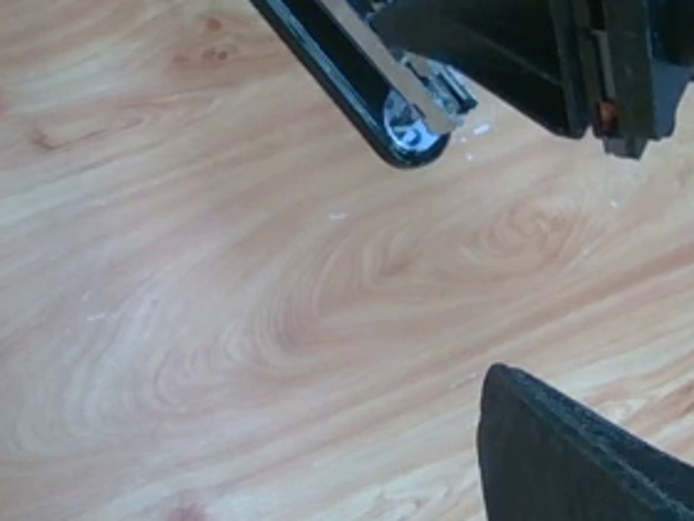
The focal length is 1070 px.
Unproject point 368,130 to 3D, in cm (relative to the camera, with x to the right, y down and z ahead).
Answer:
(0.6, -5.0, 41.4)

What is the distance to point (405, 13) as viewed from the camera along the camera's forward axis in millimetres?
344

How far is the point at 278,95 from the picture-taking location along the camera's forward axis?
398 mm

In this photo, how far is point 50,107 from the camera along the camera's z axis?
1.149 ft

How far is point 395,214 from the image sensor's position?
0.43 m

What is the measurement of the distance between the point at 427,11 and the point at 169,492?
7.23 inches

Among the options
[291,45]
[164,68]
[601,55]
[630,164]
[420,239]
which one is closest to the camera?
[601,55]

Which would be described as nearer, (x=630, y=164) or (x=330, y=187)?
(x=330, y=187)

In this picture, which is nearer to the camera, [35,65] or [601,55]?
[601,55]

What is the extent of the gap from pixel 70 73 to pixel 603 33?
6.80 inches

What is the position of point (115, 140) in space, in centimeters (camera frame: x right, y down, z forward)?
(-8.0, -4.1, 36.2)

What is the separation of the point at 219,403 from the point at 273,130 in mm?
102

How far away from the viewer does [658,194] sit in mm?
505

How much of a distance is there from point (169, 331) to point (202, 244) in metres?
0.03

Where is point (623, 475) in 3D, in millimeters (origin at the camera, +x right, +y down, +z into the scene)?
(26, 21, 107)

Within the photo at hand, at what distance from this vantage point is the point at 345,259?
0.41 meters

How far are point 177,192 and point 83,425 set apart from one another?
8.7cm

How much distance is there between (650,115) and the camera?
29.4 cm

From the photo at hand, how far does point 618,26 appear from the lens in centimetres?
26.5

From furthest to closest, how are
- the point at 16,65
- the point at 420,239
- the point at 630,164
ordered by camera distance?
1. the point at 630,164
2. the point at 420,239
3. the point at 16,65

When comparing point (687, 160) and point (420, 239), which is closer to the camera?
point (420, 239)

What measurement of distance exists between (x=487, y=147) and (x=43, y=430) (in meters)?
0.21

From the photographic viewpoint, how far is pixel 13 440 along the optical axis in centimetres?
34.1
